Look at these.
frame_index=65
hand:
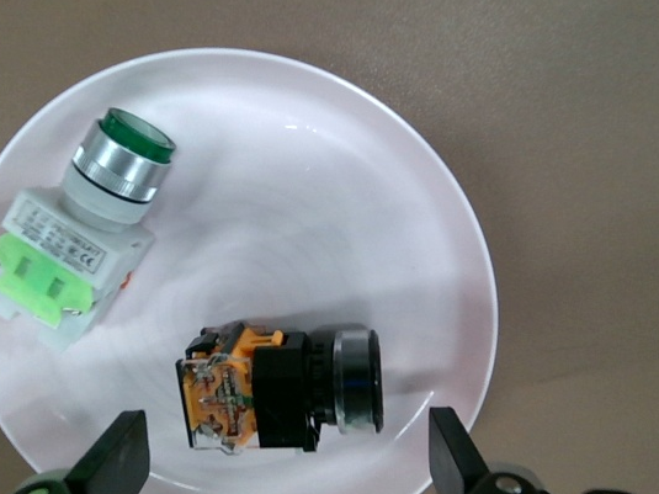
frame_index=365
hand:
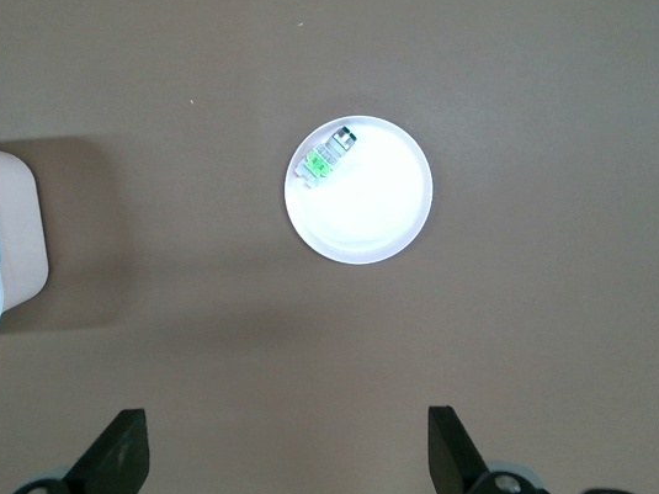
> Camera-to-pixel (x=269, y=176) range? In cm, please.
approx. 61.4 cm
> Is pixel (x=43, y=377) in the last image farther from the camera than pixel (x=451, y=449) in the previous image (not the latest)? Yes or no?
yes
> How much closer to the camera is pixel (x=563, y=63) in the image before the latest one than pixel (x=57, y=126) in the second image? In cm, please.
44.8 cm
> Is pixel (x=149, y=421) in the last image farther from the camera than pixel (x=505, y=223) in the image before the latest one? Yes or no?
yes
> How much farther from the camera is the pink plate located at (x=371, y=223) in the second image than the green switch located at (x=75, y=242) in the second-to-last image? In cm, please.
47.2 cm
